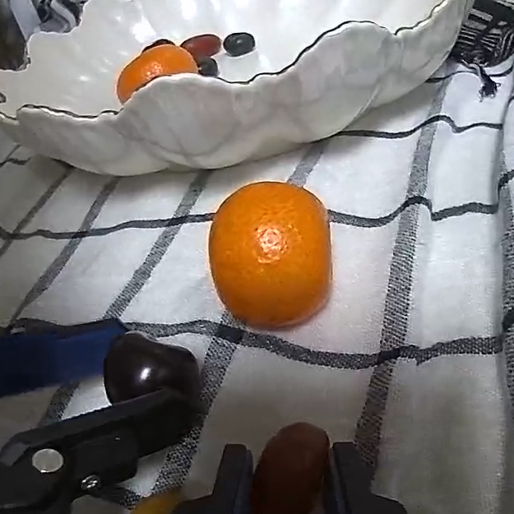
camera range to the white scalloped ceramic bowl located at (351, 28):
144 mm
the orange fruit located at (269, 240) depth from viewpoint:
140 mm
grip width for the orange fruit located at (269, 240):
36 mm
